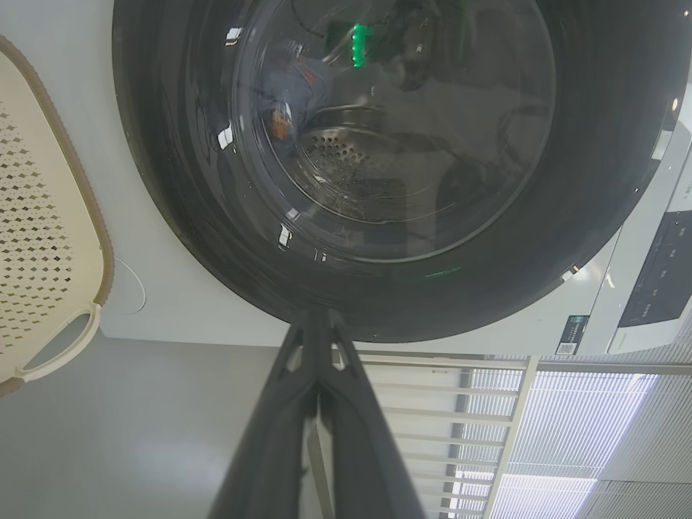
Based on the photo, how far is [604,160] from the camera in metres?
0.33

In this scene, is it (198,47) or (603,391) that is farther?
(603,391)

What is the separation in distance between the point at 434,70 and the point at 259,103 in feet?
0.57

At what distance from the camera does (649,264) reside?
414 millimetres

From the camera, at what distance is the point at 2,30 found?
35.0 cm

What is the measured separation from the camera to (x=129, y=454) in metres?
0.65

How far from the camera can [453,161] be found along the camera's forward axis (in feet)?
1.26

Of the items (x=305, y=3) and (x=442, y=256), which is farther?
(x=442, y=256)

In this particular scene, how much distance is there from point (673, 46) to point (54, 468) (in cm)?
81.8

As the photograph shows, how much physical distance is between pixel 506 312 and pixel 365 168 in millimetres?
217

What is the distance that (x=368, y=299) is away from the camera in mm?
437

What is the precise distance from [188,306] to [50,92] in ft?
0.95

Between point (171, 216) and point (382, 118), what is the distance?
9.41 inches

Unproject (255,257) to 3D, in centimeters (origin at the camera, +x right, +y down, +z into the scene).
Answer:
(-9.9, -0.2, 41.7)

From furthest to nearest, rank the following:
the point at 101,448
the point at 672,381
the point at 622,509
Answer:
the point at 622,509
the point at 672,381
the point at 101,448

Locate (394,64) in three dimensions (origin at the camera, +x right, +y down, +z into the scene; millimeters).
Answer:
(46, -181, 360)

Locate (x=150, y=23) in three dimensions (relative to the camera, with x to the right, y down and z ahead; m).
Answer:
(-0.163, -0.197, 0.312)

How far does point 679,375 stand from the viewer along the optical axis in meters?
0.70

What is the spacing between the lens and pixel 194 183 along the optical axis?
0.38 m

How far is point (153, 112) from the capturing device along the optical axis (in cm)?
34.5

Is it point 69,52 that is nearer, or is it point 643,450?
point 69,52

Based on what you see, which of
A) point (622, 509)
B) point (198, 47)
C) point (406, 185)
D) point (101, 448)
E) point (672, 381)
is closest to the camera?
point (198, 47)

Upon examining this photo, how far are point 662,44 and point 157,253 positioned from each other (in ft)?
1.73
